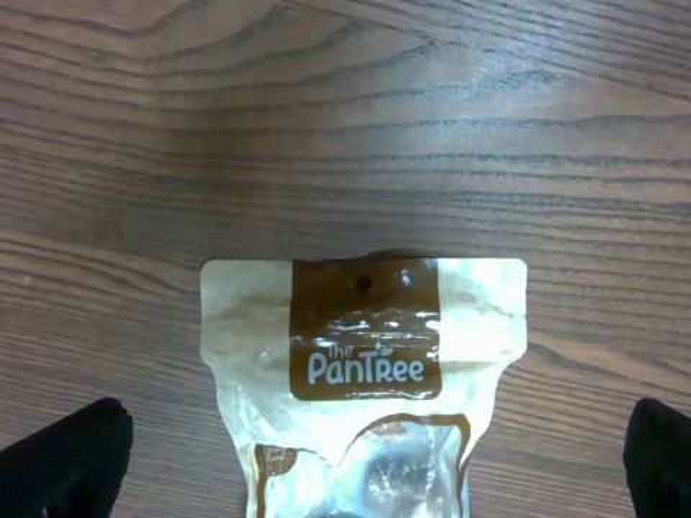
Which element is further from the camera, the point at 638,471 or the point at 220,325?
the point at 220,325

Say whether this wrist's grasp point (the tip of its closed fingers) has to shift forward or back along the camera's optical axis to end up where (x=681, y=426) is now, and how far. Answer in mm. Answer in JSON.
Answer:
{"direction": "back", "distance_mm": 20}

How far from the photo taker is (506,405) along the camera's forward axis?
0.807 feet

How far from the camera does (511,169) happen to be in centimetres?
20.9

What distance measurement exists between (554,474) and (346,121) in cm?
22.5

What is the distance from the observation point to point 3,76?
8.13 inches

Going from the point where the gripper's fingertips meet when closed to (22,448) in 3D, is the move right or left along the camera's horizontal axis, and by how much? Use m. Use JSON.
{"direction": "left", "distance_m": 0.053}

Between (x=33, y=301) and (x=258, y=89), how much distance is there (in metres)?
0.154

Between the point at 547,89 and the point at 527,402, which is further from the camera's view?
the point at 527,402

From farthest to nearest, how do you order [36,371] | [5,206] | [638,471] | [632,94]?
1. [36,371]
2. [5,206]
3. [632,94]
4. [638,471]

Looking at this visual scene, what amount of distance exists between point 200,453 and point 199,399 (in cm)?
3.6

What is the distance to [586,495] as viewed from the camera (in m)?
0.263

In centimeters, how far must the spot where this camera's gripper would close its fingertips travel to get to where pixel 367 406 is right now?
12.5

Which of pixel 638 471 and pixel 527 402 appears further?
pixel 527 402

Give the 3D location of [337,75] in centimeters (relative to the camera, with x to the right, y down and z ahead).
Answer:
(-0.3, -7.8, 20.0)

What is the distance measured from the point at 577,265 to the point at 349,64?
14.2 centimetres

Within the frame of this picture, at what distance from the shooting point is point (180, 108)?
0.207m

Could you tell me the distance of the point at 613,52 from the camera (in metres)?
0.192

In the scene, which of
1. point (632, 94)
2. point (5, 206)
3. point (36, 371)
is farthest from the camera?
point (36, 371)

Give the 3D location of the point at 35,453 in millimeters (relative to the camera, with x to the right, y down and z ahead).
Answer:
(-46, 29, 72)

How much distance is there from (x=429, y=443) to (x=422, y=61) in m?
0.180

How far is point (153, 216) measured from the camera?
222 millimetres

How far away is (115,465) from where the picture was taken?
0.092 meters

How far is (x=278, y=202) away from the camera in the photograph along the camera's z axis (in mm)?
218

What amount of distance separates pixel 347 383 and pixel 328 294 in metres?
0.041

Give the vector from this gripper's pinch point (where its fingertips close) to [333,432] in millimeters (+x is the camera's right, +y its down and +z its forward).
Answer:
(-10, 50, 132)

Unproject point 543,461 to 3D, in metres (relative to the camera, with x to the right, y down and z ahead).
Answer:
(0.112, 0.114, 0.257)
